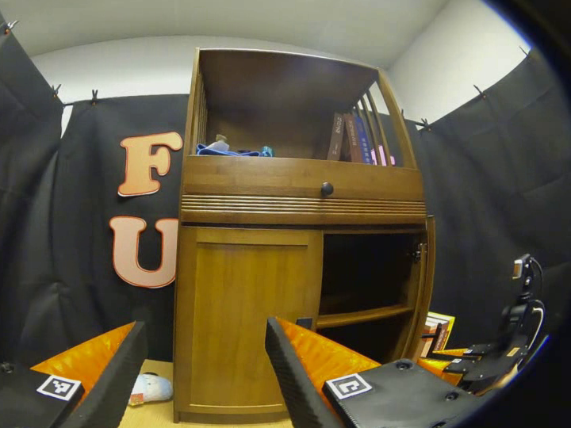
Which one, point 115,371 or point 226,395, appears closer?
point 115,371

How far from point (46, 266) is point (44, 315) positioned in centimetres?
22.5

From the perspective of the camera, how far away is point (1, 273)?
0.395 m

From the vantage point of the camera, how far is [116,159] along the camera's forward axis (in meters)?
0.880

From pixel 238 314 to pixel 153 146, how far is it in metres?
0.878

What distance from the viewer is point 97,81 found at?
46.26 inches

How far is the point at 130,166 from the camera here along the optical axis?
0.899 metres

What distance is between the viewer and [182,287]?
433 mm

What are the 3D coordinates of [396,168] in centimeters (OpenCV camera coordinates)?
(28.0, -11.8, 57.2)

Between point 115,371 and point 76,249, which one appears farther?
point 76,249

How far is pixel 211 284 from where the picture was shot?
1.473 feet

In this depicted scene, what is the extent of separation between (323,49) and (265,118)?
163.8 cm

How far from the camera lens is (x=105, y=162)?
0.862 metres

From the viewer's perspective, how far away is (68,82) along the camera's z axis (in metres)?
1.100

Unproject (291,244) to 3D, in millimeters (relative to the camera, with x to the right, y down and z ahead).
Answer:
(13, 67, 493)

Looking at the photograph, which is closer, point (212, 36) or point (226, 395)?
point (226, 395)

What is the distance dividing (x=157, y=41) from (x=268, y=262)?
202.6 centimetres

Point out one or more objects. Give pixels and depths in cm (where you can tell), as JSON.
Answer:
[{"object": "inner shelf", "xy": [363, 314]}, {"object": "shoe cabinet", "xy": [301, 236], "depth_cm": 49.9}]
